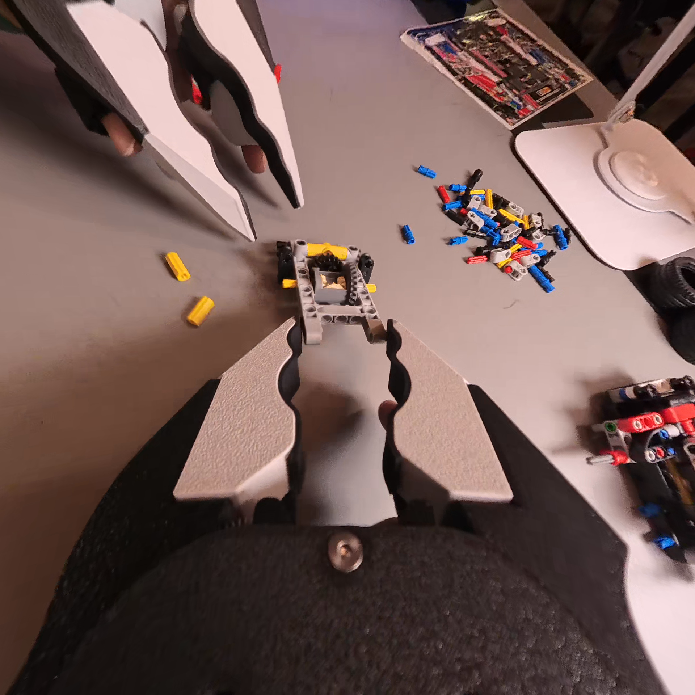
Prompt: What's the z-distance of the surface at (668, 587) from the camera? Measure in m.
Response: 0.159 m

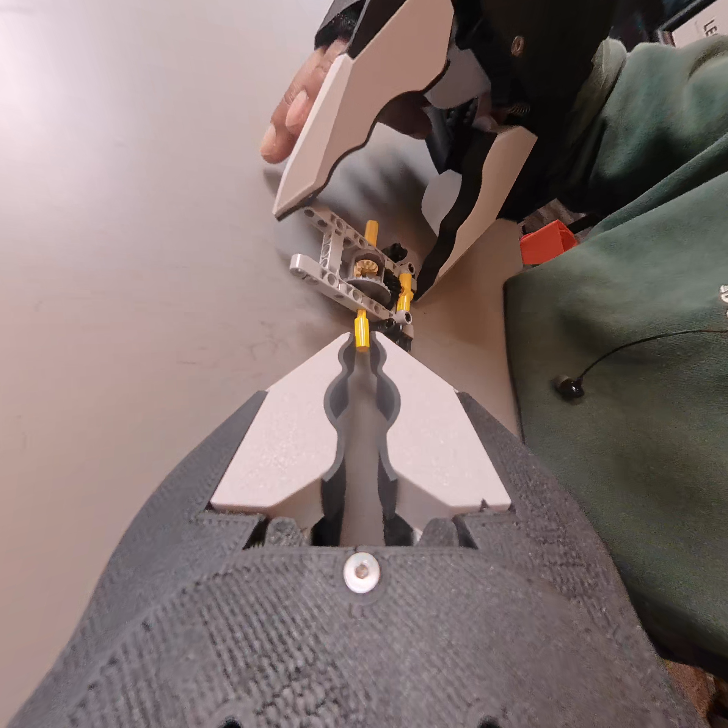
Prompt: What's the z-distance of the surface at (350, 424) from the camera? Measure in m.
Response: 0.157 m

